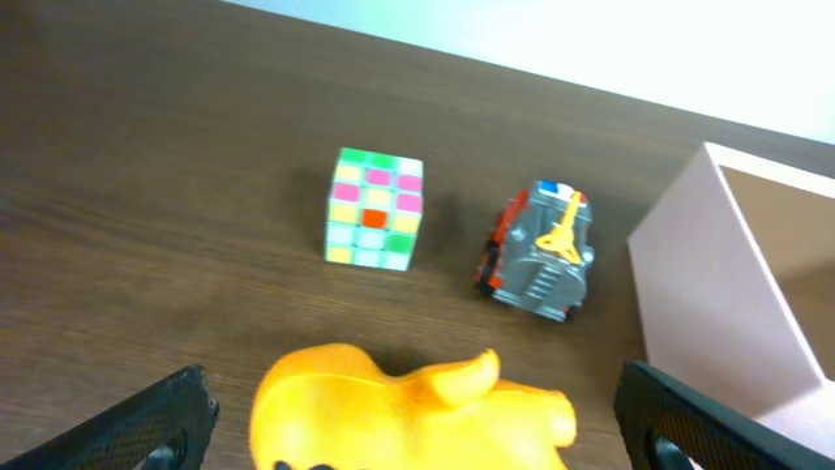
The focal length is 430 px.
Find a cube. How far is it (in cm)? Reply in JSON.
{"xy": [375, 200], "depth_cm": 25.5}
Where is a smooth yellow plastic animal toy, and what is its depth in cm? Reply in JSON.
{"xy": [343, 417], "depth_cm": 15.5}
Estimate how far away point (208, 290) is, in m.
0.254
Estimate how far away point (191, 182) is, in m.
0.313
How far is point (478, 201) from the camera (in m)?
0.362
